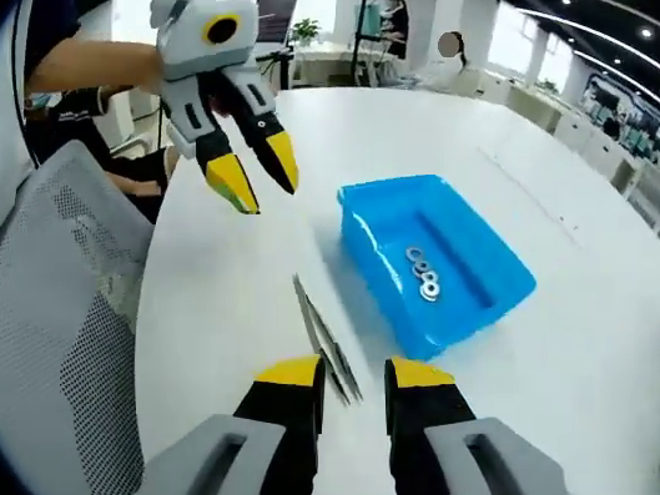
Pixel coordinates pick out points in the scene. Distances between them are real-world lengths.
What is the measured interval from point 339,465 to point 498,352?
0.16 metres

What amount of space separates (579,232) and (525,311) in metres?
0.26

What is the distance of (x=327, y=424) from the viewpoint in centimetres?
15.4

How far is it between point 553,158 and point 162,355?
91.5 cm

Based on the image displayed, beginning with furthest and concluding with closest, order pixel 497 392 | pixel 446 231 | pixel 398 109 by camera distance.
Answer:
pixel 398 109 > pixel 446 231 > pixel 497 392

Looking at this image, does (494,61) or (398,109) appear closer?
(398,109)

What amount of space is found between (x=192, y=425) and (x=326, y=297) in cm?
16.0

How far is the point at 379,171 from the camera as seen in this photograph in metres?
0.38

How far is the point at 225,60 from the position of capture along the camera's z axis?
15.9 centimetres

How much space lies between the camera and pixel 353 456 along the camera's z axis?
0.14m

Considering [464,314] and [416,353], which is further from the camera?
[464,314]

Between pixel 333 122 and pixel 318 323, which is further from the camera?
pixel 333 122

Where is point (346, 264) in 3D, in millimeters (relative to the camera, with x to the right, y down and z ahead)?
(16, 17, 256)

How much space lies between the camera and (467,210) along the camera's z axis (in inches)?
9.33

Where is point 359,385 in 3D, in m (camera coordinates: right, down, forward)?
(0.020, 0.103, 0.175)

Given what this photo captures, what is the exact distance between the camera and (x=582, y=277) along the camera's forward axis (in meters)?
0.23

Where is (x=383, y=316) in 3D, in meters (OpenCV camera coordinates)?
(0.045, 0.059, 0.216)

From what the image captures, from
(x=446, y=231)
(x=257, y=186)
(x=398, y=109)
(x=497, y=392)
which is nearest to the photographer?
(x=497, y=392)

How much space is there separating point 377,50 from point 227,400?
2.44 metres

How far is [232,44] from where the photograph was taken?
0.14 m

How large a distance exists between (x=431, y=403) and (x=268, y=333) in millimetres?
161

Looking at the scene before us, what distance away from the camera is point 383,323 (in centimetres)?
21.2

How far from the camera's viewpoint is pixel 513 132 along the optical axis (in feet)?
2.06
